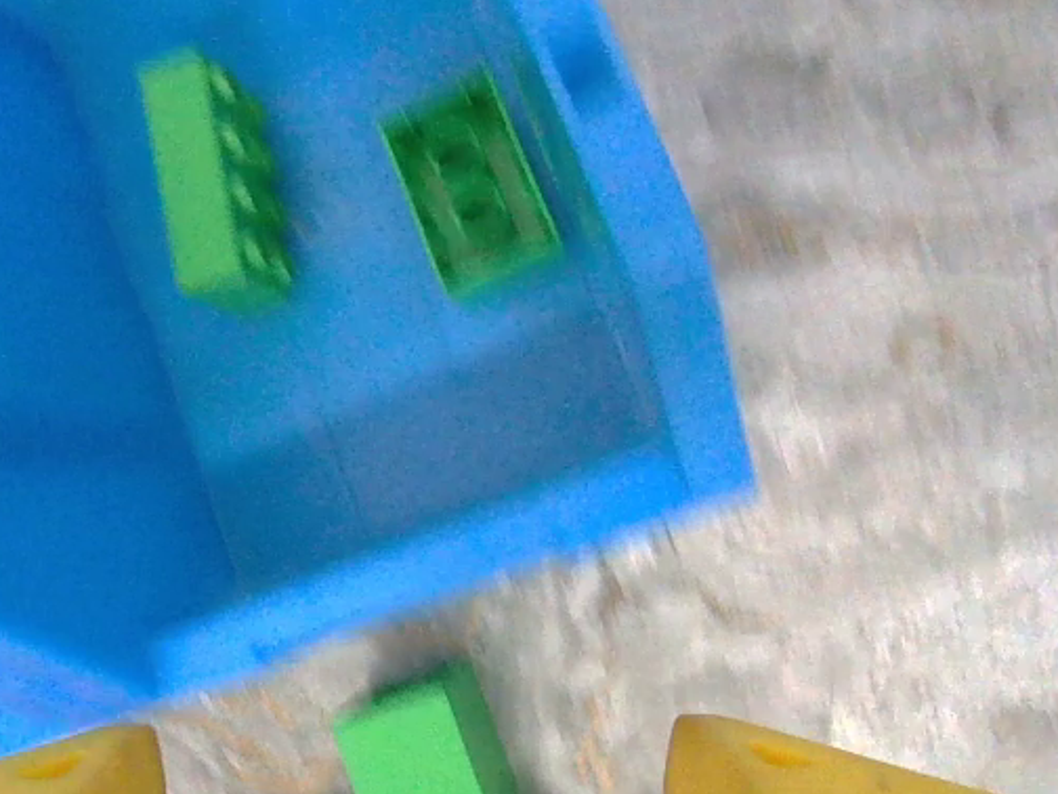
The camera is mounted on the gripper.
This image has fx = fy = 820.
[request] How long is the green lego seen at 206,129, as best you can tell (inches)? No need to be exact.
[reply] 3
[request] I want to know how far the green brick seen at 431,776 is from the green lego seen at 206,129. [inches] No need to be exact.
[reply] 7
